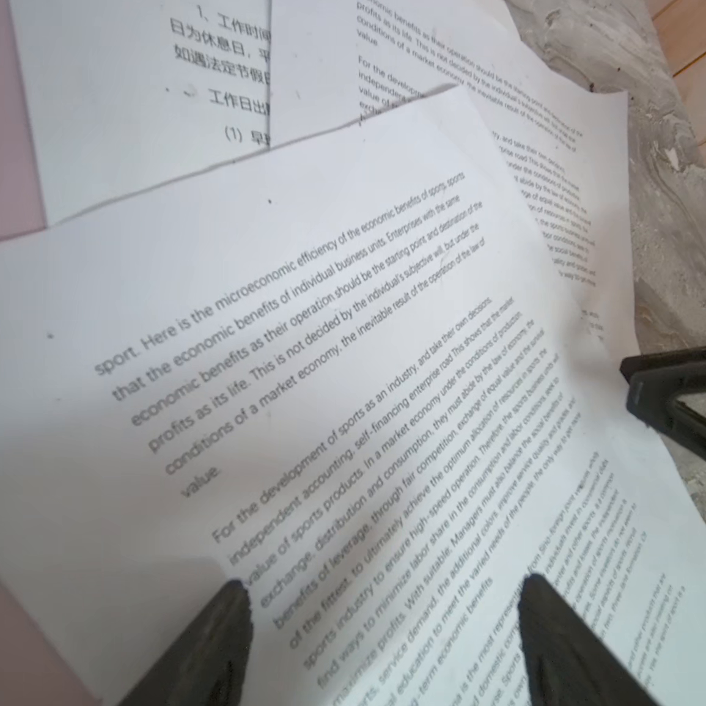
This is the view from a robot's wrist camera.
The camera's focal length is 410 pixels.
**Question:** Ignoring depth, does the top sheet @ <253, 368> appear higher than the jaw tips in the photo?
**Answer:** yes

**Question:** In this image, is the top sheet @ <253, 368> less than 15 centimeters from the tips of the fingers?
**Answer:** yes

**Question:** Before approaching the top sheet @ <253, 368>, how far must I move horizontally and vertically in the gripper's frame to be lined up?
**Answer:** left: 3.3 centimeters, up: 3.8 centimeters

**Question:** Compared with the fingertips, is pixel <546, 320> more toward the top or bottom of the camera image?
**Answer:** top

